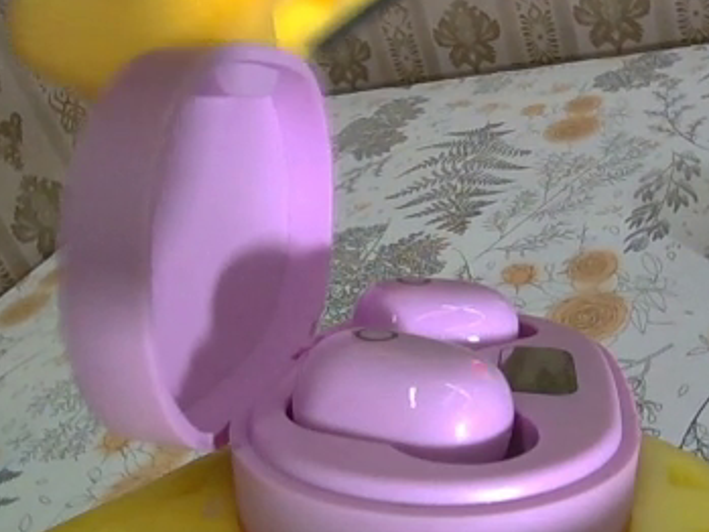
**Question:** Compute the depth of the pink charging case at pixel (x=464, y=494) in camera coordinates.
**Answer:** 0.061 metres

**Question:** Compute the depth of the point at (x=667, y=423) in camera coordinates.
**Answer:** 0.303 metres

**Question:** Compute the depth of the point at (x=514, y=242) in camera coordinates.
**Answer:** 0.449 metres

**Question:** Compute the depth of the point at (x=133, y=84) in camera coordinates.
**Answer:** 0.068 metres

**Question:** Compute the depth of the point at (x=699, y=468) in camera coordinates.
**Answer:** 0.076 metres

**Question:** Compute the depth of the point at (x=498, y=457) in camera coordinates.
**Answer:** 0.069 metres

